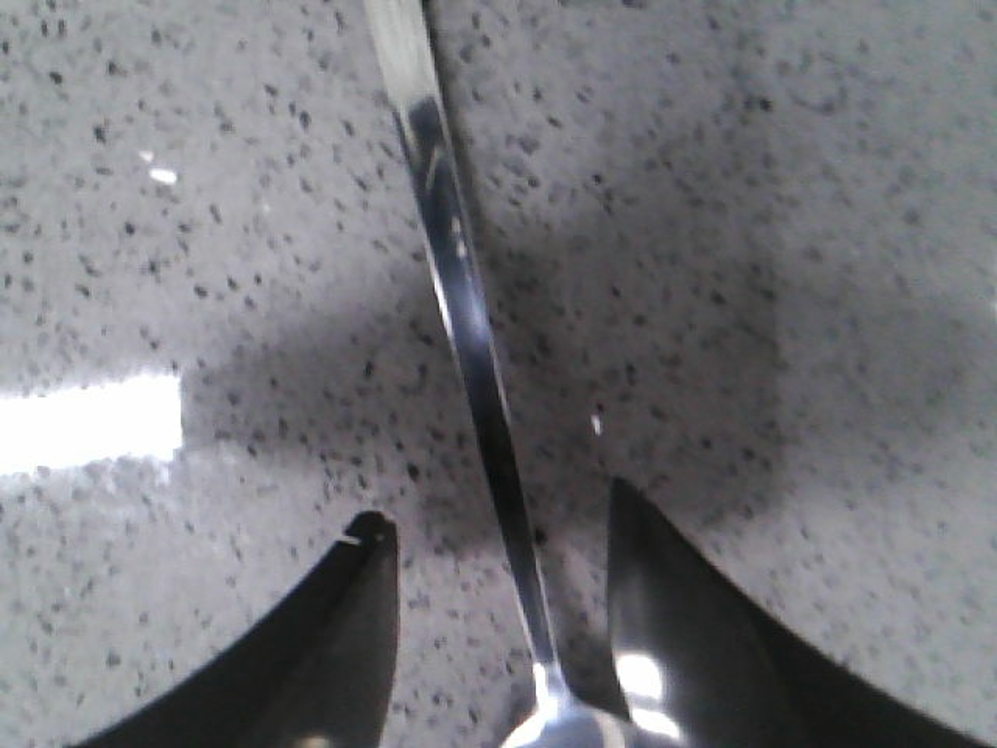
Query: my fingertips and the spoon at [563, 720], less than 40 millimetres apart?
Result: no
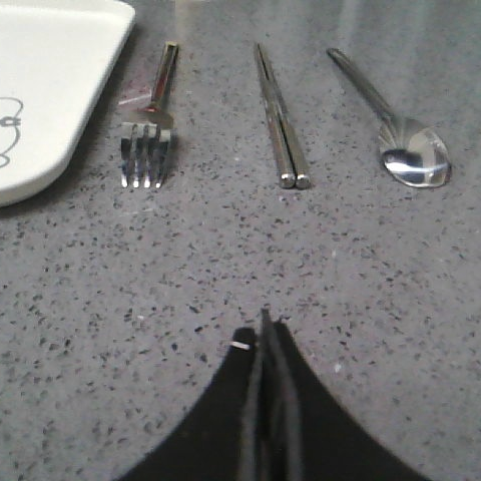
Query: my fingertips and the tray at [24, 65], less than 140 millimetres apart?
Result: no
